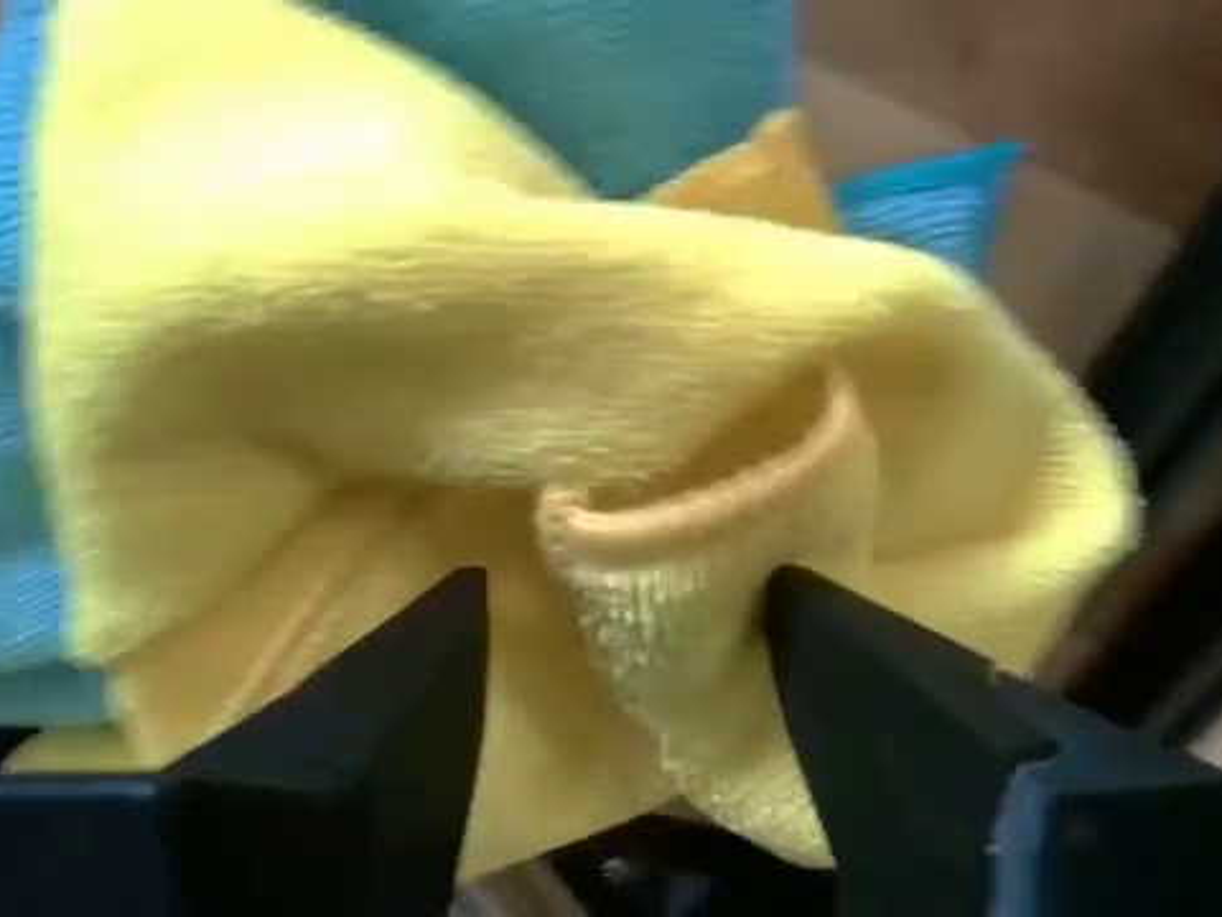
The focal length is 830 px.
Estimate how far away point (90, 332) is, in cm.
8.1
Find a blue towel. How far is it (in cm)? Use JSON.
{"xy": [640, 80], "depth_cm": 11.9}
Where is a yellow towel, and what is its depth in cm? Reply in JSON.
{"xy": [403, 365], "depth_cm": 8.4}
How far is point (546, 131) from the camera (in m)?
0.119
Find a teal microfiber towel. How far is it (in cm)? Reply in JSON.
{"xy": [922, 205], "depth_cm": 14.9}
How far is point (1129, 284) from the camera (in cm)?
16.1
